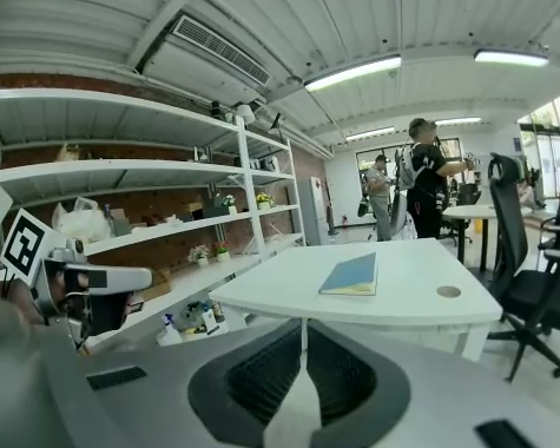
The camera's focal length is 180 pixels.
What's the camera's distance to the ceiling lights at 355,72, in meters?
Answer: 1.62 metres.
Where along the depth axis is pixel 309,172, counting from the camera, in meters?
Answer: 4.82 metres.
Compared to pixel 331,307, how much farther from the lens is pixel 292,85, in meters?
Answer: 1.92 metres.
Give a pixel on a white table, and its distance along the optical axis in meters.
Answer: 396,304, 0.31 metres
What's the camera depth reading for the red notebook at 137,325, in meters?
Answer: There isn't a red notebook in this view.
